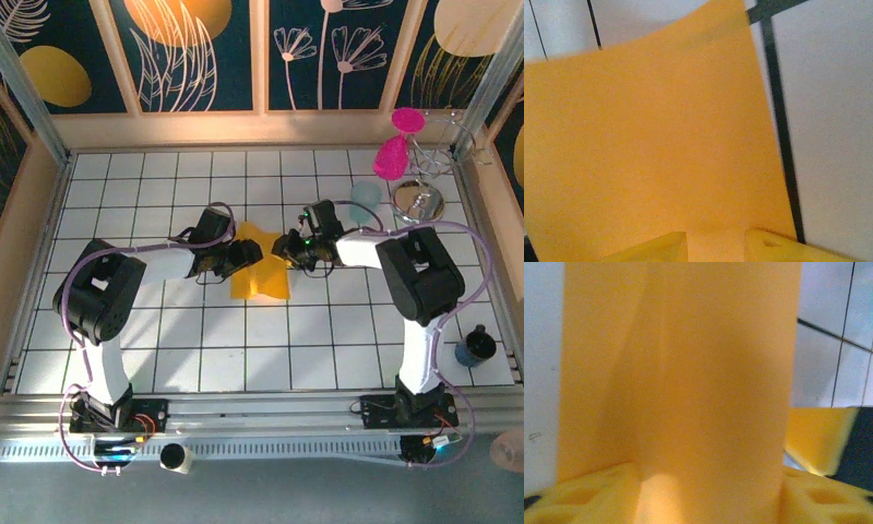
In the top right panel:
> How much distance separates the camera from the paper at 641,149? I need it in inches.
Depth: 4.9 in.
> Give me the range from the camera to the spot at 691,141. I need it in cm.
It's 10.4 cm away.
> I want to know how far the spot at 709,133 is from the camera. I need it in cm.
9.6 cm.
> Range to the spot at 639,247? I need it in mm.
I'd estimate 76 mm.
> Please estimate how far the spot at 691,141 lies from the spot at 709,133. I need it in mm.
Roughly 11 mm.
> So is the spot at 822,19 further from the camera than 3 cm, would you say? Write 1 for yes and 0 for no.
1
